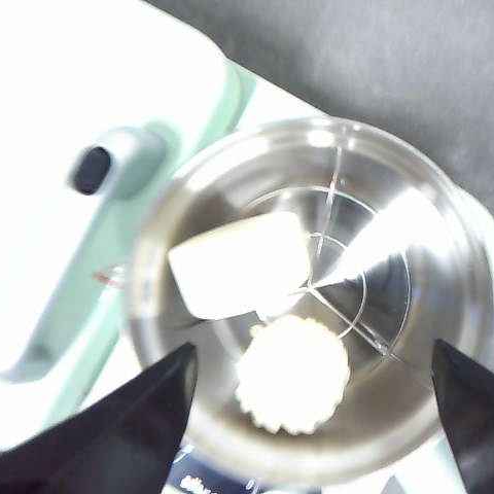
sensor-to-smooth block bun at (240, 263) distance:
197mm
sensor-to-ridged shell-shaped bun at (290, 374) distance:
217mm
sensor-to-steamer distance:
188mm
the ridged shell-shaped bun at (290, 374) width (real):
53mm
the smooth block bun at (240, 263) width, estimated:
39mm
